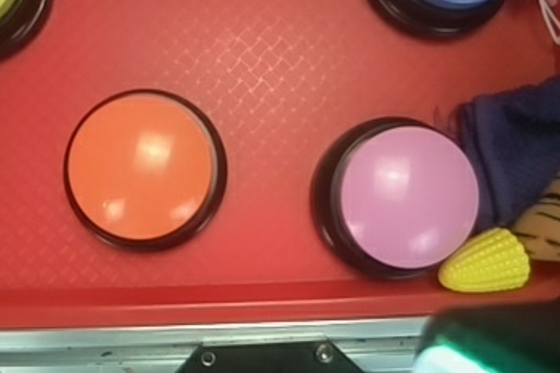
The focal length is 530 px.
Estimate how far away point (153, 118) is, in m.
0.26
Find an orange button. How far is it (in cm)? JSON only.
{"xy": [144, 164], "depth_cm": 25.9}
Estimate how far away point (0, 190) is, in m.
0.29
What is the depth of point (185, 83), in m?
0.29
